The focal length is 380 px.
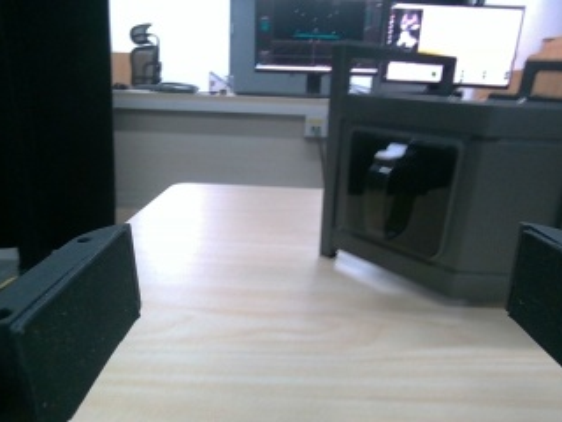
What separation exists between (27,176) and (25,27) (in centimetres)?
47.0

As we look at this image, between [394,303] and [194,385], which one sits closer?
[194,385]

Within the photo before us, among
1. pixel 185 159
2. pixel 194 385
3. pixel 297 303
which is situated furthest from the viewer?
pixel 185 159

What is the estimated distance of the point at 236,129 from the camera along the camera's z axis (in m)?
1.593

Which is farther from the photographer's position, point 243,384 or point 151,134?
point 151,134

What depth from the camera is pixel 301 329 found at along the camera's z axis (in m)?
0.264

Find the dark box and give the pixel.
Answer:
(482, 166)

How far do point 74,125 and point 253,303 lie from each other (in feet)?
4.167

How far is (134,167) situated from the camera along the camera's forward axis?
5.377ft

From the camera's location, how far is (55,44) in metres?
1.222

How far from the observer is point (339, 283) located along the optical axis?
0.335 metres

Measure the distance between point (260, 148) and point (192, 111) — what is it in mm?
318

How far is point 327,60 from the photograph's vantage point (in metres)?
1.842

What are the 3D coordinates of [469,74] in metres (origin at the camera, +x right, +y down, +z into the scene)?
(0.883, -0.637, 1.774)

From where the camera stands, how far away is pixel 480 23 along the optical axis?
1713 millimetres

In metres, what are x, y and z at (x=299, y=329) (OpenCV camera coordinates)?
(0.013, 0.082, 0.264)

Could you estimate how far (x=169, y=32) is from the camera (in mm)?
2782

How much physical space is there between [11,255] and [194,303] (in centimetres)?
153.2
